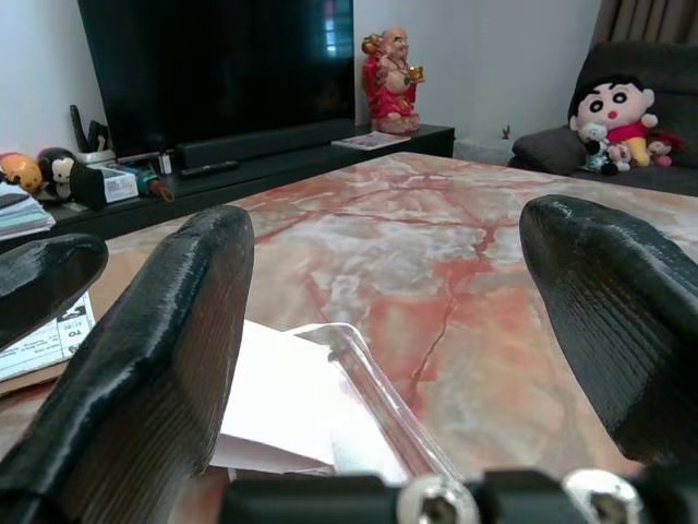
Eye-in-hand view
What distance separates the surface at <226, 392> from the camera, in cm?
around 7.9 cm
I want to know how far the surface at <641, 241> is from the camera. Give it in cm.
around 6.7 cm
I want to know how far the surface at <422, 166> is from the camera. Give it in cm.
around 79.7 cm
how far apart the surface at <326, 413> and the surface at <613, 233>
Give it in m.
around 0.221 m
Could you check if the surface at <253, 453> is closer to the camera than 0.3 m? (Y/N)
Y
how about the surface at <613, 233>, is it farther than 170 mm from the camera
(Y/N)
N
